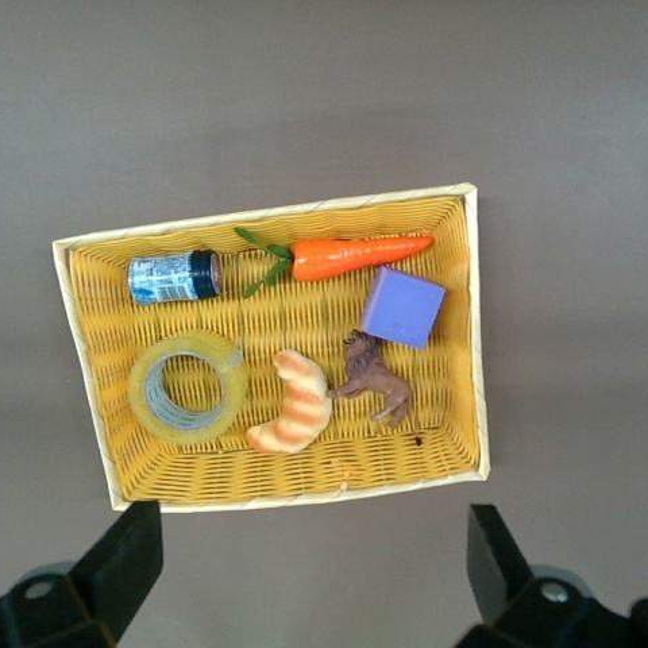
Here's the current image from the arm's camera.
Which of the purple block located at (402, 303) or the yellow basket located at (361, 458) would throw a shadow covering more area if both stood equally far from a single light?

The yellow basket.

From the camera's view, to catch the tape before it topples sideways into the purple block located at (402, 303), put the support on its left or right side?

Right.

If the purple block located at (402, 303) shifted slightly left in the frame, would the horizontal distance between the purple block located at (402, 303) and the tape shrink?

Yes.

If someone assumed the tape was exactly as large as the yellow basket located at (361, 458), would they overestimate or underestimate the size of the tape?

Overestimate.

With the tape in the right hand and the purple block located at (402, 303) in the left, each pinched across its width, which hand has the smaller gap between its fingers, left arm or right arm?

Left arm.

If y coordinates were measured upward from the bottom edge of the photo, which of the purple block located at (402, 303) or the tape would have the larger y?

The purple block.

